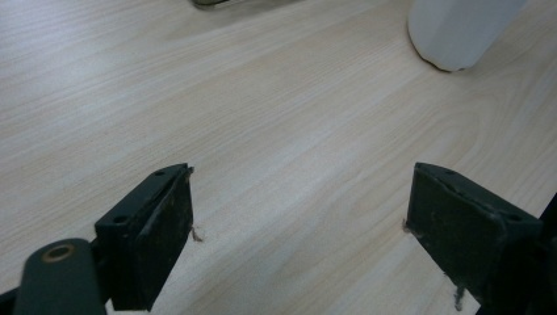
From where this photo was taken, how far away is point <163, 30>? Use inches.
Looks like 8.2 inches.
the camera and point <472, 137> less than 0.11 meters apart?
no
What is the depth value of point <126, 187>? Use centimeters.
14.0 centimeters.
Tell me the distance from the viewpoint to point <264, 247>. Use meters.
I'd estimate 0.132 meters.
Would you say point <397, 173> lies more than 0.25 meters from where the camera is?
no
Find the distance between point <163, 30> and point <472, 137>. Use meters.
It comes to 0.227 meters.
